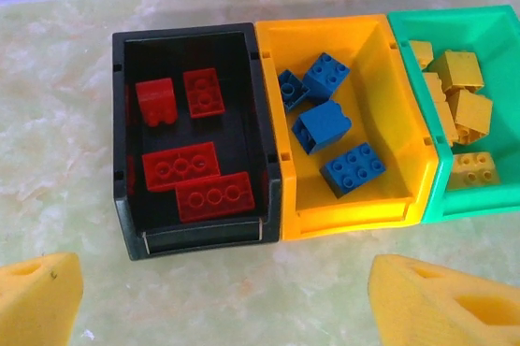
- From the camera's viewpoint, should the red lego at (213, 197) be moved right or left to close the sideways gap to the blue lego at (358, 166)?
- right
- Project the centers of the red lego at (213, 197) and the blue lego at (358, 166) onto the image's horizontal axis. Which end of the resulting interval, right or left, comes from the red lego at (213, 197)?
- left
